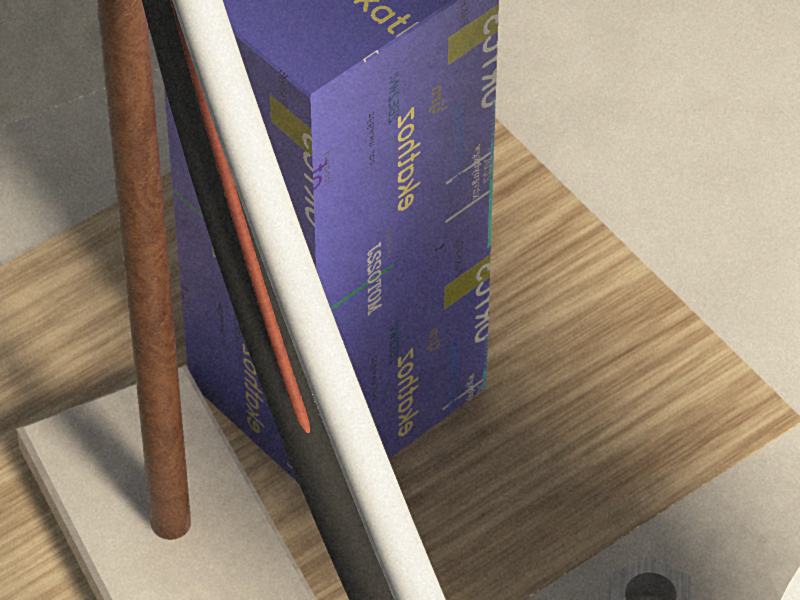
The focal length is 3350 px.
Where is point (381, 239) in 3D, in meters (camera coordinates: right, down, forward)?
(-0.006, -0.018, 1.025)

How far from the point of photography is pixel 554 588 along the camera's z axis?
3.574ft

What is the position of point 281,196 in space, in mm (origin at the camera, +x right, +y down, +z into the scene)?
(-29, -25, 822)

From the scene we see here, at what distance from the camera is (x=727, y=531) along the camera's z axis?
110.3 centimetres

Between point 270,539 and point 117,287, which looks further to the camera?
point 117,287

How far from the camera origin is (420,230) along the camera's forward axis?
103.9cm

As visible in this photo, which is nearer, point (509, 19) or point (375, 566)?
point (375, 566)

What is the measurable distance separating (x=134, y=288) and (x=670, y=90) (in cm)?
30.8

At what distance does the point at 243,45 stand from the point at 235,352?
15.9 centimetres

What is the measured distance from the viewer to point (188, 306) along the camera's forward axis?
110.2cm

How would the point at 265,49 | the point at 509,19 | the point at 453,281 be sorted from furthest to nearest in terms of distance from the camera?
the point at 509,19 → the point at 453,281 → the point at 265,49

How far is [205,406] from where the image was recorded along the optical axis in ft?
3.661

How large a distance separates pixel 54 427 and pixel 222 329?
0.223ft

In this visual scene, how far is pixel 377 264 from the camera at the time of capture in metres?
1.033

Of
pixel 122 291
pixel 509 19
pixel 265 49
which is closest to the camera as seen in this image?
pixel 265 49

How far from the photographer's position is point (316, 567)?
1.093m

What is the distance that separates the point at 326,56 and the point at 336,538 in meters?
0.159

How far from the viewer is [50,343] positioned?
45.28 inches

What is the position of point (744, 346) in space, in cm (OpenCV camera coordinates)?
(11.8, 1.6, 115.0)

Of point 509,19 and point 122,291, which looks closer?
point 122,291

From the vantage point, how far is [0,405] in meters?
1.134

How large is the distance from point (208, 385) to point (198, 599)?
0.089 metres

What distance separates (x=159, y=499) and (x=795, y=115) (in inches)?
11.68
